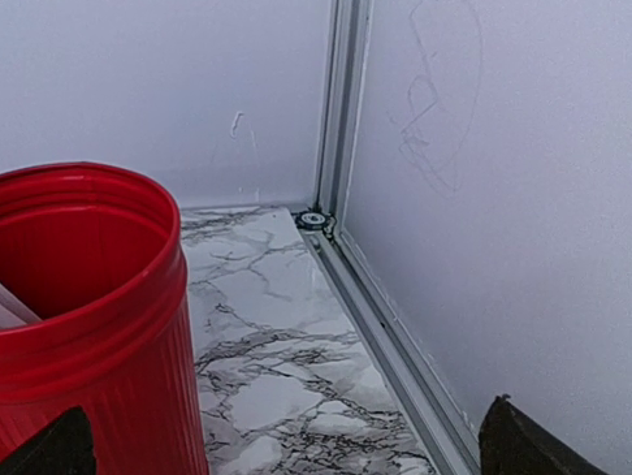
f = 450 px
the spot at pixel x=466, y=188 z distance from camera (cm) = 30.8
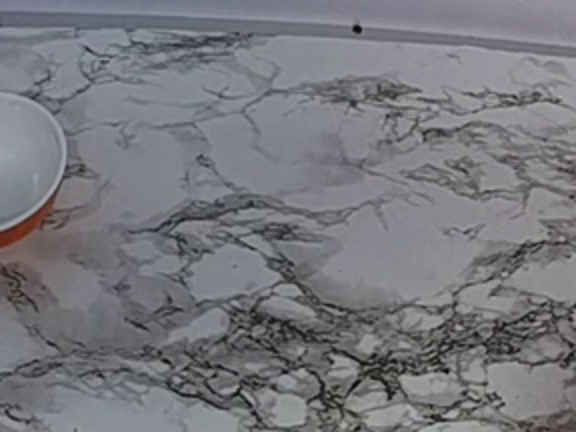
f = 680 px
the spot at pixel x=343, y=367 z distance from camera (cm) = 40.4
